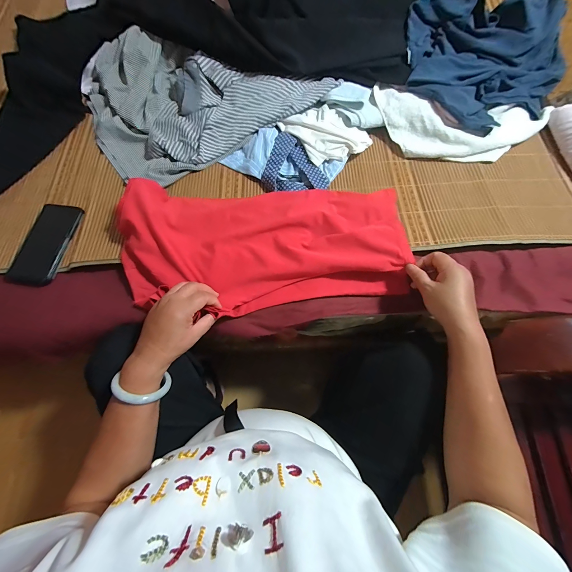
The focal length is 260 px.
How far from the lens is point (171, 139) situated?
549 millimetres

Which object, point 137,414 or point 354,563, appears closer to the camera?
point 354,563

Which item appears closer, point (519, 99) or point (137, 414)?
point (137, 414)

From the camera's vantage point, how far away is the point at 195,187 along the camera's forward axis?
1.744 ft

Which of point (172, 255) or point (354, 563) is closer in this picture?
point (354, 563)

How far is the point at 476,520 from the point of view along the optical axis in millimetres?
261

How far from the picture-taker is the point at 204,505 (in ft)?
0.76

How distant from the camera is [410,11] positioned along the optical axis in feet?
1.89

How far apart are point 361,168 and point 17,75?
760mm

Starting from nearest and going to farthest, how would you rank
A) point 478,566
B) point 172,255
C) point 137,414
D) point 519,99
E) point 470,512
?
point 478,566, point 470,512, point 137,414, point 172,255, point 519,99

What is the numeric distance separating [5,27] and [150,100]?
565 mm

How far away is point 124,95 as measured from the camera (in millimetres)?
578

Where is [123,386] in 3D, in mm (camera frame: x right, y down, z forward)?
(-216, 134, 345)

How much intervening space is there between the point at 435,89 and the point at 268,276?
507 millimetres

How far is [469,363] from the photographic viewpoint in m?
0.33

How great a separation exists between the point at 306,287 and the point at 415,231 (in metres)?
0.23

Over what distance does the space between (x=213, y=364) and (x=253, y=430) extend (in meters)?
0.53

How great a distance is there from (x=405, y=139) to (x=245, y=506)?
66.8 cm

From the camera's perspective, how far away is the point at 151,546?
0.650 feet

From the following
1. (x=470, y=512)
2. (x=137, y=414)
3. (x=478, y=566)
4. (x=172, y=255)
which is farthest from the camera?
(x=172, y=255)

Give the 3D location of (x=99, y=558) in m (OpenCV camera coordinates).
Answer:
(-0.135, 0.196, 0.187)

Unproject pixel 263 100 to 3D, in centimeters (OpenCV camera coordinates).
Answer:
(-4.7, -39.3, 54.7)

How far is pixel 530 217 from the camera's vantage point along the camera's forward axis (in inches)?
18.78
